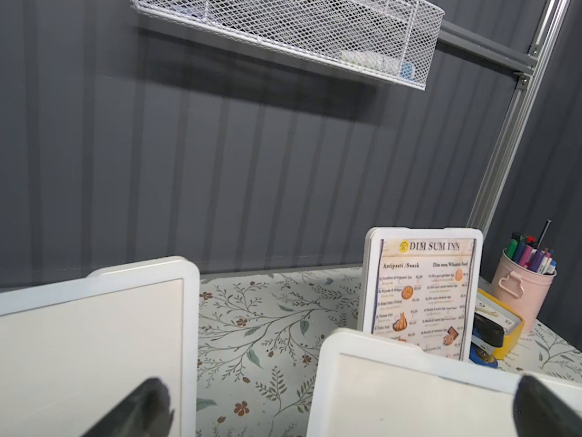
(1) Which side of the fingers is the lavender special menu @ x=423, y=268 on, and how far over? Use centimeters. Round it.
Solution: 10 cm right to line up with the lavender special menu @ x=423, y=268.
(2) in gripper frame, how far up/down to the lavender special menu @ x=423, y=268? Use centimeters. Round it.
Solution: For the arm to point straight at the lavender special menu @ x=423, y=268, its up/down shift in the gripper's frame is 16 cm down.
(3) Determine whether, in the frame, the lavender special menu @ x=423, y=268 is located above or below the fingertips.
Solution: In the frame, the lavender special menu @ x=423, y=268 is above the fingertips.
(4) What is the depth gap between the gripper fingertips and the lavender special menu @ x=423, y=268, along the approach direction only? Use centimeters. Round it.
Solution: The lavender special menu @ x=423, y=268 is 25 cm ahead.
